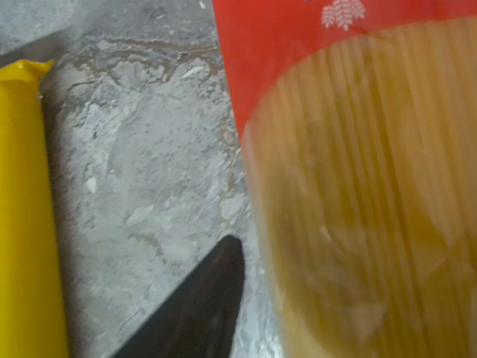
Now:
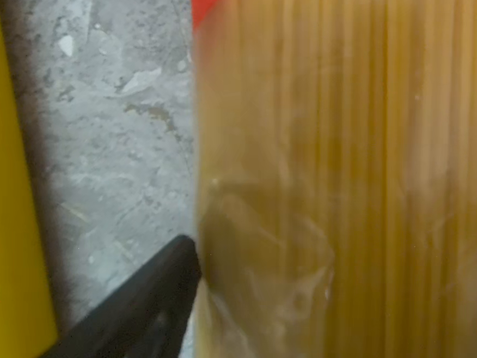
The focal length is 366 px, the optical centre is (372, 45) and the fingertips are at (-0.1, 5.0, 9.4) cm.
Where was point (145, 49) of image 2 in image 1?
[142, 190]
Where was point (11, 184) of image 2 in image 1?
[47, 297]
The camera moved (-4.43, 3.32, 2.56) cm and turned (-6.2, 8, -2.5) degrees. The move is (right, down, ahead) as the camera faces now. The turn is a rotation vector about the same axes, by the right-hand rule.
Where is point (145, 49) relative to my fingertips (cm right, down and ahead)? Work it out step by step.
Match in image 1: (142, 190)
Lens distortion: small, but non-square pixels can throw off triangulation
Depth by eye ≈ 11.0 cm
Right of the camera = (x - centre x) · depth / focal length = (145 - 372) · 11.0 / 366 = -6.8 cm
Down from the camera = (y - centre y) · depth / focal length = (49 - 45) · 11.0 / 366 = 0.1 cm
From the fingertips = (right, down, depth) - fingertips = (-6.8, 0.1, 11.0) - (-0.1, 5.0, 9.4) = (-6.7, -4.9, 1.6) cm
Between the fingers? no
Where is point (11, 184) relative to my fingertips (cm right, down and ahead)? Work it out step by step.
Match in image 1: (47, 297)
Lens distortion: small, but non-square pixels can throw off triangulation
Depth by eye ≈ 10.7 cm
Right of the camera ≈ -10.6 cm
Down from the camera ≈ 3.8 cm
From the fingertips = (right, down, depth) - fingertips = (-10.6, 3.8, 10.7) - (-0.1, 5.0, 9.4) = (-10.5, -1.2, 1.3) cm
Between the fingers? no
